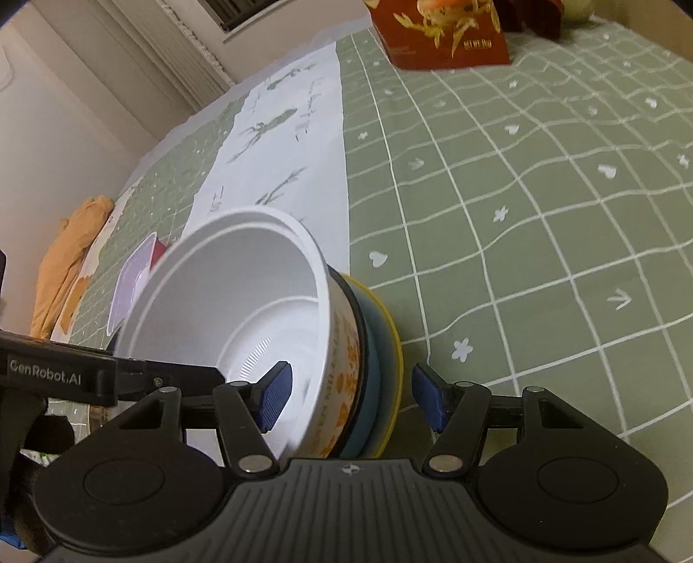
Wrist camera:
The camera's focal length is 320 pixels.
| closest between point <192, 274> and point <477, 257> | point <192, 274> |
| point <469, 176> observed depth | 243 mm |
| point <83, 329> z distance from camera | 553 mm |
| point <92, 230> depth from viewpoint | 977 mm |
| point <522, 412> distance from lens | 77 mm |
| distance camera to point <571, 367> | 138 mm |
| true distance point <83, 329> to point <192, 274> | 674 mm |
